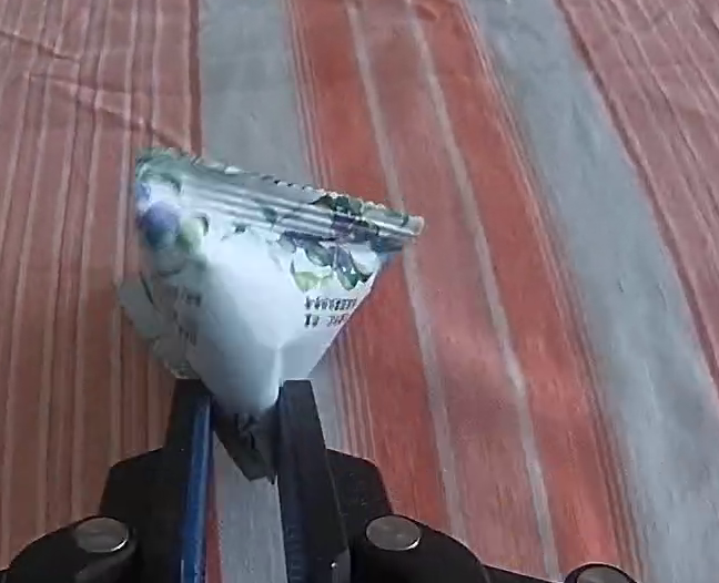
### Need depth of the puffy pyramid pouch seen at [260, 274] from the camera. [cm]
Looks like 10.7 centimetres.

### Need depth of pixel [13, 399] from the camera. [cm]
Looks like 13.7 centimetres.

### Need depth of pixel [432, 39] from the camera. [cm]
Looks like 18.0 centimetres.

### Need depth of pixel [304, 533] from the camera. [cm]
Looks like 8.1 centimetres.

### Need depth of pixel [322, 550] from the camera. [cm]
Looks like 7.8 centimetres.

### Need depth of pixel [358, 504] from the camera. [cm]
Looks like 8.8 centimetres.

